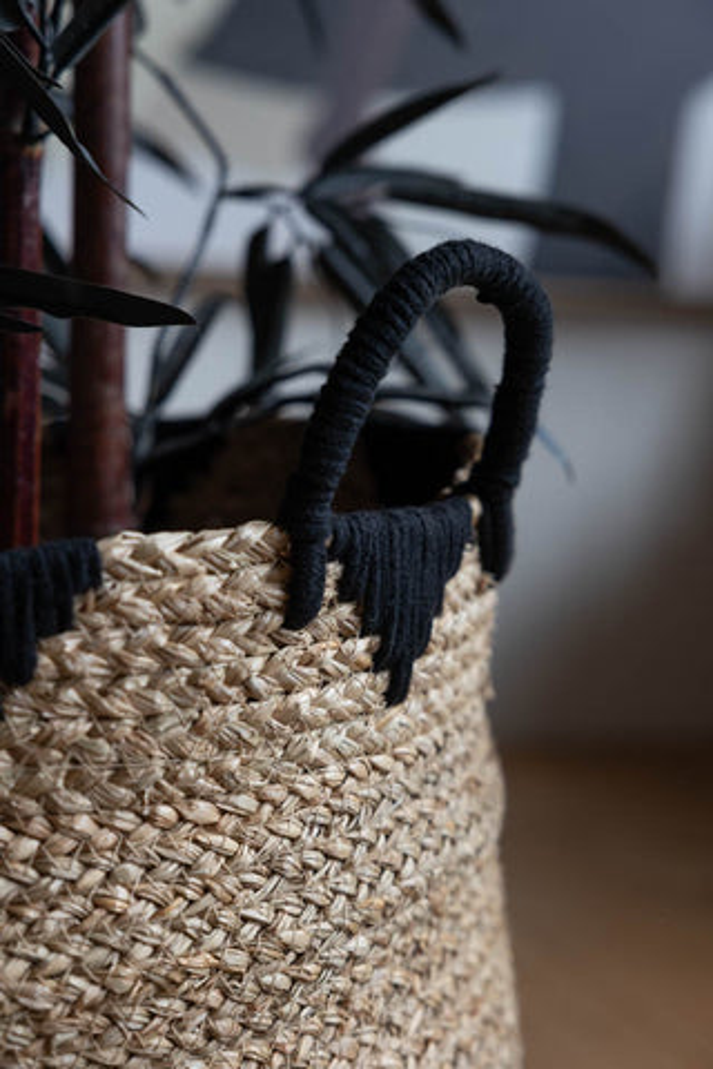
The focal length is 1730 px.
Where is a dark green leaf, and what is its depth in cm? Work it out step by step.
Location: (477, 203)
Edge pixels: (317, 181), (651, 261)
Size in pixels = √((651 − 317)² + (261 − 181)²) = 343 px
True size ≈ 13.0 cm
Distance from the camera = focal length × true size / size in pixels = 1730 × 13.0 / 343 = 65.6 cm
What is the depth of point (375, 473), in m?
0.72
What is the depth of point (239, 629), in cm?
50.5
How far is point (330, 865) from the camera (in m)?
0.53
